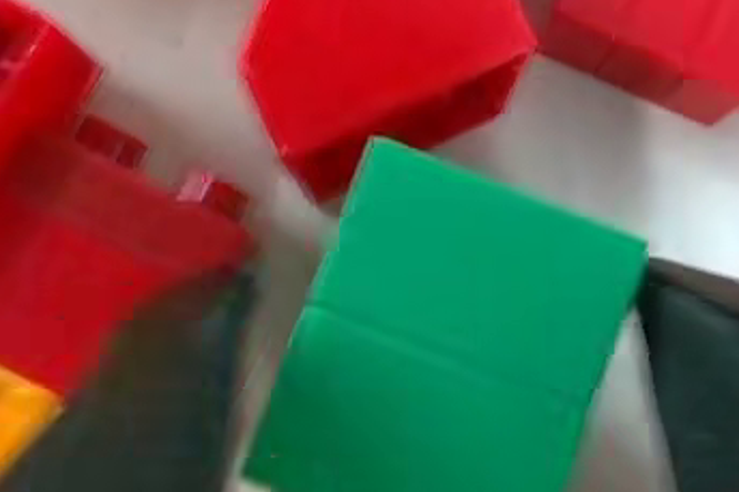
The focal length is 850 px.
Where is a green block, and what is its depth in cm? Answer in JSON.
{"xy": [441, 359], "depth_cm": 9.0}
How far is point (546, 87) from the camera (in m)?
0.123
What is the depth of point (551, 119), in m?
0.122
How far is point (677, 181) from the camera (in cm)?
12.1
